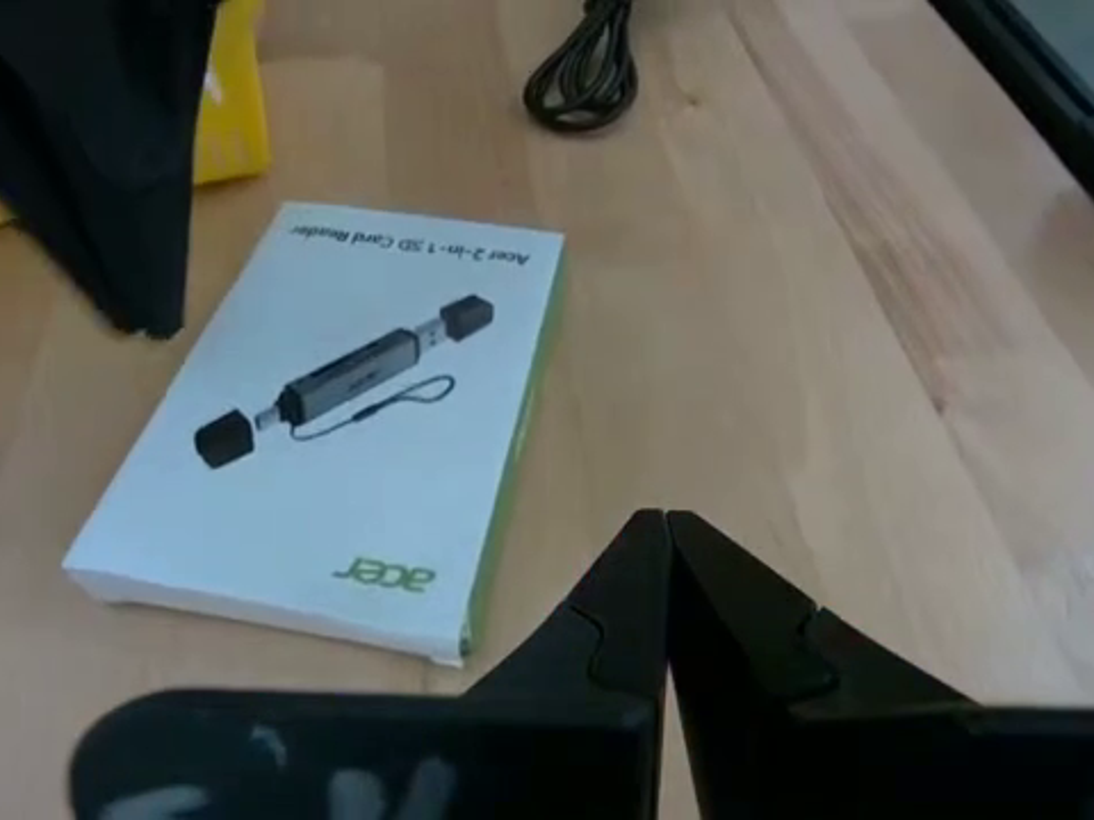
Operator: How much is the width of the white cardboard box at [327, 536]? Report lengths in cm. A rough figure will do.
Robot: 9 cm
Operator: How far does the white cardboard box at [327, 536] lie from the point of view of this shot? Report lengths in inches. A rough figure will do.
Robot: 6 in
